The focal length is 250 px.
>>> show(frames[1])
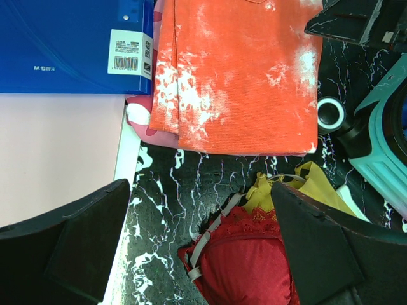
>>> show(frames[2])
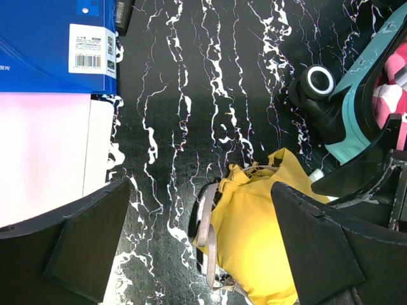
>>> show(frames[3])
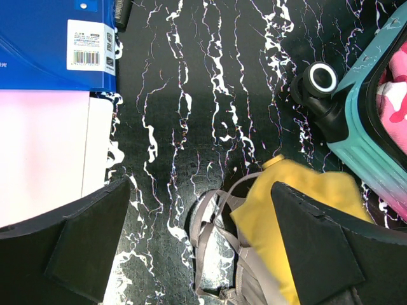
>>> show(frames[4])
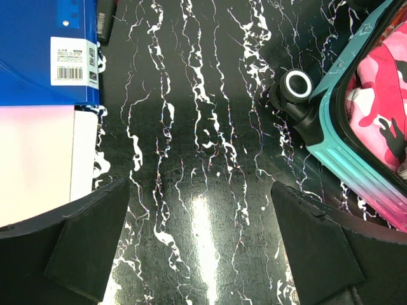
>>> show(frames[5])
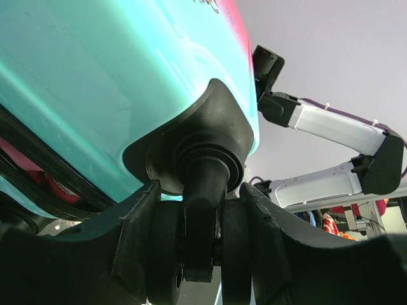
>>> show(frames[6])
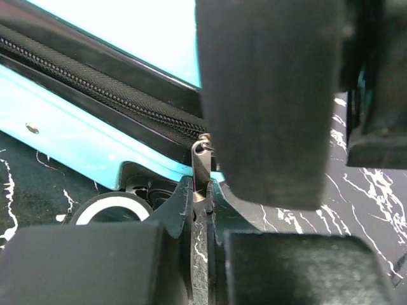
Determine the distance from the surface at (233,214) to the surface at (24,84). 146 millimetres
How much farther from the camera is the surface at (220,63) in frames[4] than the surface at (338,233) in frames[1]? 334 millimetres
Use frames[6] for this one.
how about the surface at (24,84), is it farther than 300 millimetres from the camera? No
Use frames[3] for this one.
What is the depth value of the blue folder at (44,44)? 302 millimetres
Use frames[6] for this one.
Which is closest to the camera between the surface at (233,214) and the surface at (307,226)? The surface at (233,214)
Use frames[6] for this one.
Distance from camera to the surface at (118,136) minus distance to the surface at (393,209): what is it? -177 millimetres
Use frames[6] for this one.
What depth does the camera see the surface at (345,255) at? 32 millimetres
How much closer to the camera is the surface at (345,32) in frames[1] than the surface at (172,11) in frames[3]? 123 millimetres
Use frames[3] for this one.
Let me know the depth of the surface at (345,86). 369 millimetres
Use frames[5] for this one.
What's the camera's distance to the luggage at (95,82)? 125 millimetres
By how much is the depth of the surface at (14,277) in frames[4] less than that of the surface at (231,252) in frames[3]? 290 millimetres
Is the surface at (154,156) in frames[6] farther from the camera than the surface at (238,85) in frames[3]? No
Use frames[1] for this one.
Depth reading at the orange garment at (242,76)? 341 millimetres
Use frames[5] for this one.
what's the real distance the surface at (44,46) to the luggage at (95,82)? 27 millimetres
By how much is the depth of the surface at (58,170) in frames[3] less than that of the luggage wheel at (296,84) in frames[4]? 71 millimetres
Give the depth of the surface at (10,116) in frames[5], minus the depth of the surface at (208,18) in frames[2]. -256 millimetres
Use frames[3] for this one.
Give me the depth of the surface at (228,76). 386 millimetres
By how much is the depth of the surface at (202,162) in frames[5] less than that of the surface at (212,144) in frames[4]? 253 millimetres
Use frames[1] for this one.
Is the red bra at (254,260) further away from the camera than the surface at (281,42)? No
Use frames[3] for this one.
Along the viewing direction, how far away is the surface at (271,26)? 414 millimetres
